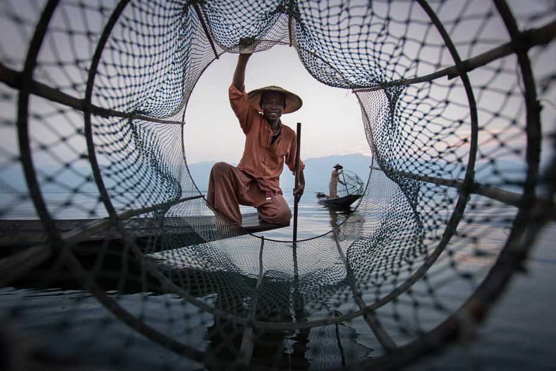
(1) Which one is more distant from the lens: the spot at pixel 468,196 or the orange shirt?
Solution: The orange shirt is more distant.
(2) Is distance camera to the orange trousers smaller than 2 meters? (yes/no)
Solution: No
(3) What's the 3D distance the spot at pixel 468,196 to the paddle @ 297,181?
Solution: Best guess: 1.57 meters.
